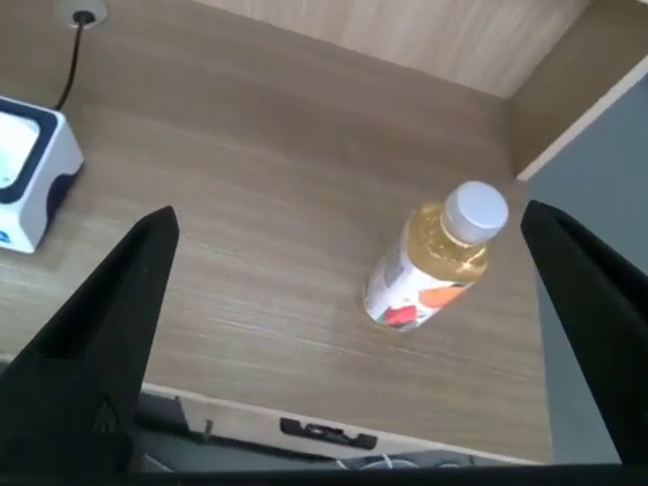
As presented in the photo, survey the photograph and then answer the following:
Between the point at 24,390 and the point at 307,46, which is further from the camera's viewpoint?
the point at 307,46

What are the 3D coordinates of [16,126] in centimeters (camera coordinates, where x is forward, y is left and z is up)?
(36.5, 26.0, 9.9)

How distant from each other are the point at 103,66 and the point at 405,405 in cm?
49.1

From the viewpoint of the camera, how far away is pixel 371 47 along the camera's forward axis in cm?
61.0

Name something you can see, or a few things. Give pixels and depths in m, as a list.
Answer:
- drink bottle (436, 263): 0.322 m

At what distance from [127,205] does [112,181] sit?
0.106ft

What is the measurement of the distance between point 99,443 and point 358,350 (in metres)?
0.37

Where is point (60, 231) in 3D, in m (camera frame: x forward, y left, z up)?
(0.399, 0.242, 0.011)

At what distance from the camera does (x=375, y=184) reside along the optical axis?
52.5 cm

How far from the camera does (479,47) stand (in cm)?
58.8

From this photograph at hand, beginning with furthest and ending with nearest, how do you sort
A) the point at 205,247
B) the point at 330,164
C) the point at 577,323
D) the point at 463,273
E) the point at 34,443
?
the point at 330,164 > the point at 205,247 > the point at 463,273 > the point at 577,323 > the point at 34,443

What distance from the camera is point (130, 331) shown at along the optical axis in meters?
0.09

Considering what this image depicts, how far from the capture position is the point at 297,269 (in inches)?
17.48

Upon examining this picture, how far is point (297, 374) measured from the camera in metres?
0.40

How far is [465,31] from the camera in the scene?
57.1 cm

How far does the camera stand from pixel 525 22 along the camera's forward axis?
1.809 ft

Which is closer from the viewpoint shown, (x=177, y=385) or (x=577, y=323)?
(x=577, y=323)

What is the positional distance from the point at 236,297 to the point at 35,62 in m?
0.35
